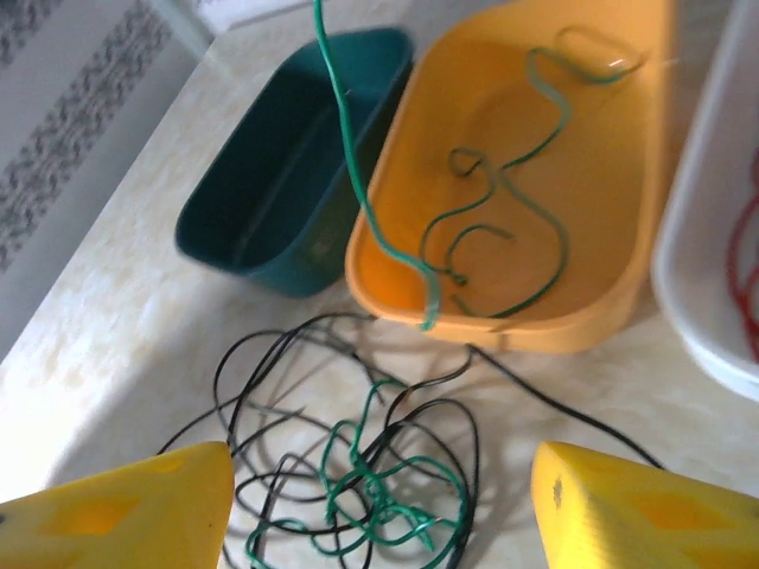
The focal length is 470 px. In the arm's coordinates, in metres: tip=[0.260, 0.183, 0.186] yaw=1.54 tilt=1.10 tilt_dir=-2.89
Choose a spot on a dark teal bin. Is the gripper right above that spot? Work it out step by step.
Dark teal bin: pixel (267, 218)
Going straight down, the gripper lands at: (557, 536)
Gap right in the image ≈ -0.210 m
Gap up in the image ≈ 0.283 m
Image right, in the arm's axes = (cos(yaw), sin(yaw)) = (cos(1.54), sin(1.54)) = (0.031, 1.000)
Image up, in the arm's axes = (-sin(yaw), cos(yaw)) = (-1.000, 0.031)
Move = gap right × image right + gap up × image up = -0.210 × (0.031, 1.000) + 0.283 × (-1.000, 0.031) = (-0.290, -0.201) m
New position = tip + move = (0.260, 0.183) + (-0.290, -0.201) = (-0.030, -0.018) m
Distance to move = √((-0.290)² + (-0.201)²) = 0.353 m
Lined up (within 0.02 m)? 0.353 ≥ 0.02, so no
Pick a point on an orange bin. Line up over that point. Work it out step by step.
Orange bin: pixel (601, 177)
Going straight down, the gripper lands at: (557, 536)
Gap right in the image ≈ 0.071 m
Gap up in the image ≈ 0.199 m
Image right, in the arm's axes = (cos(yaw), sin(yaw)) = (cos(1.54), sin(1.54)) = (0.031, 1.000)
Image up, in the arm's axes = (-sin(yaw), cos(yaw)) = (-1.000, 0.031)
Move = gap right × image right + gap up × image up = 0.071 × (0.031, 1.000) + 0.199 × (-1.000, 0.031) = (-0.197, 0.077) m
New position = tip + move = (0.260, 0.183) + (-0.197, 0.077) = (0.063, 0.260) m
Distance to move = √((-0.197)² + 0.077²) = 0.212 m
Lined up before moving (within 0.02 m)? 0.212 ≥ 0.02, so no
